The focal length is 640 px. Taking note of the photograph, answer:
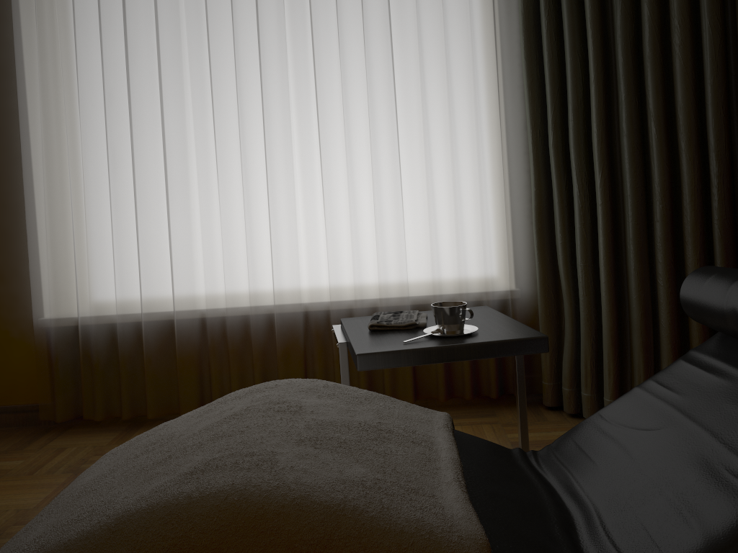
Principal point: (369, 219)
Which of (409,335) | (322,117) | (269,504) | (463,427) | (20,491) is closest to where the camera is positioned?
(269,504)

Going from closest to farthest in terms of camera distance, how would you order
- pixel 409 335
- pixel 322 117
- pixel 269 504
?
pixel 269 504 → pixel 409 335 → pixel 322 117

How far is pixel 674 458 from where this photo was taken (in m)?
1.09

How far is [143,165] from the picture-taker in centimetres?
270

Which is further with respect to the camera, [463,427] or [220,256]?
[220,256]

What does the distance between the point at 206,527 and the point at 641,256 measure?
1830 mm

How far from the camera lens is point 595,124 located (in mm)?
2309

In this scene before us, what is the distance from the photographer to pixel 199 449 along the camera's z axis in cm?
106

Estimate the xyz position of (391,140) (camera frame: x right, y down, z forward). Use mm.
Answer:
(95, -328, 2654)

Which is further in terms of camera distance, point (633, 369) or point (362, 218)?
point (362, 218)

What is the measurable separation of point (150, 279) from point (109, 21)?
3.62ft

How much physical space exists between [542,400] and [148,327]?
1.70 m

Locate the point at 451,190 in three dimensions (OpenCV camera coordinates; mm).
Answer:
(346, -121, 2668)

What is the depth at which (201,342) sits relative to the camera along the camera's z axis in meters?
2.74

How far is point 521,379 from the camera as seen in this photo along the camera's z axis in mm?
1905

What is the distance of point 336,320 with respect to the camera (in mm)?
2674

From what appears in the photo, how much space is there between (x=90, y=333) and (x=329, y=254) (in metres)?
1.08

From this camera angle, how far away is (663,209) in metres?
2.17

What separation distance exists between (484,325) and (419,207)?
0.96 m

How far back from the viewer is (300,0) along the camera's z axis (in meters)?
2.65

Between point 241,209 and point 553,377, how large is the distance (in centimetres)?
146

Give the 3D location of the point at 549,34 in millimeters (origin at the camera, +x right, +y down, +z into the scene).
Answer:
(691, -709, 2437)

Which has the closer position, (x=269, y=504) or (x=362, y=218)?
(x=269, y=504)
